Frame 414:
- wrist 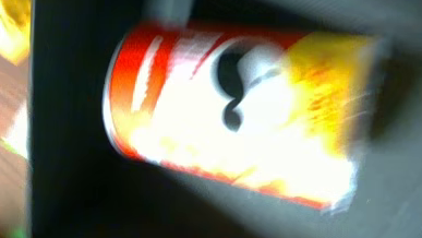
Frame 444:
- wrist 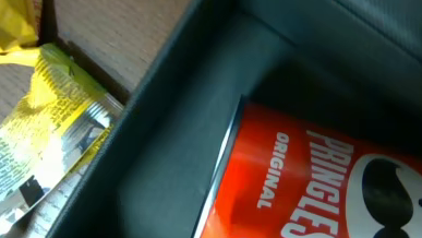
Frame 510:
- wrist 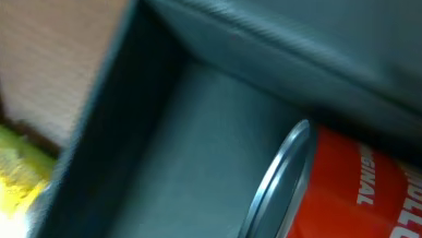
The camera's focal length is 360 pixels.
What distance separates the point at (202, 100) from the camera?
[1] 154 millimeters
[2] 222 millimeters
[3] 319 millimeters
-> 1
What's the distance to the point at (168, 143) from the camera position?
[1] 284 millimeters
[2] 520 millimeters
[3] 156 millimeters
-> 3
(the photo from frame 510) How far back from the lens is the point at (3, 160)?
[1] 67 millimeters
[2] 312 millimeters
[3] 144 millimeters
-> 3
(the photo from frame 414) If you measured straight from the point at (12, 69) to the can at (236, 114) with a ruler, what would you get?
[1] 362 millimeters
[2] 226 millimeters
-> 2
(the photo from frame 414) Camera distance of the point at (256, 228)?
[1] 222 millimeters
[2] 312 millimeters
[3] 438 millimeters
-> 1
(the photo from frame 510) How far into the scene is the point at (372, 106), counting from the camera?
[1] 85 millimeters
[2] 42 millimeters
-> 1
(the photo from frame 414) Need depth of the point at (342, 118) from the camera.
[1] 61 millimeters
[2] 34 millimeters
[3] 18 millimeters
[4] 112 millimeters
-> 4
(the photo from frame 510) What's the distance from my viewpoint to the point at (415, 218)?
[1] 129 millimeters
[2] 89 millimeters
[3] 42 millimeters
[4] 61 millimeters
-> 2
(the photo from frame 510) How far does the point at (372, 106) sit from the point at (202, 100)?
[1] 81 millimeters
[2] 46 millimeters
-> 1
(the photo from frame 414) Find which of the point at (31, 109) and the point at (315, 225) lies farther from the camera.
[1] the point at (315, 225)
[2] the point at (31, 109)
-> 1
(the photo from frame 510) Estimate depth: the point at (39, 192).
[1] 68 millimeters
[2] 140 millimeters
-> 2
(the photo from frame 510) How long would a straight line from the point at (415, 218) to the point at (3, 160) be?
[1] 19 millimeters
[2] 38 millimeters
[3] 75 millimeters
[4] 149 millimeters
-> 4
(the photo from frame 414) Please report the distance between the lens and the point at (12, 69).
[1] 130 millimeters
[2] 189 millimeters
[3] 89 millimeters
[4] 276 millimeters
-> 4
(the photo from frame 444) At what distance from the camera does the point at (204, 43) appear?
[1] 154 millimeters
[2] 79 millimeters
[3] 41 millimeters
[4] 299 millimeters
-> 1
